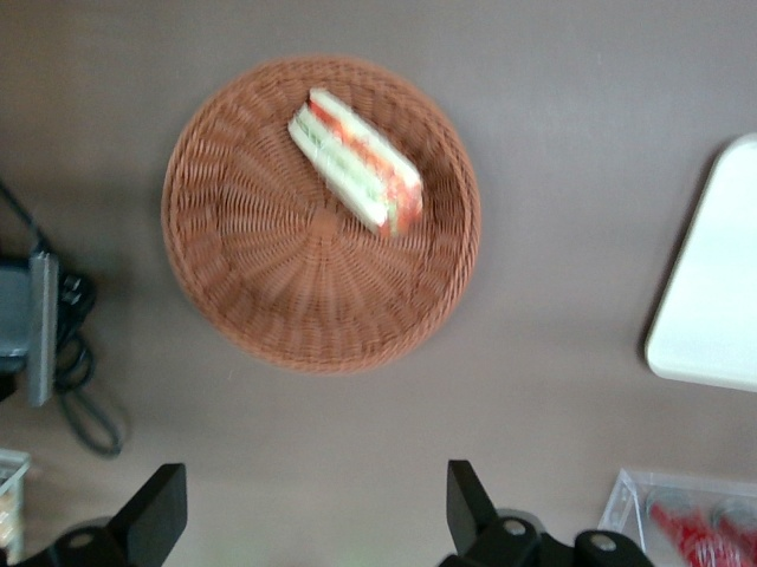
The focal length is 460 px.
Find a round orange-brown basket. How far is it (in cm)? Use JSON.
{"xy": [314, 294], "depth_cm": 48.0}
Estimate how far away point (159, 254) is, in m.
0.481
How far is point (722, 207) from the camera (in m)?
0.478
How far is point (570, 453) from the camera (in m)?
0.574
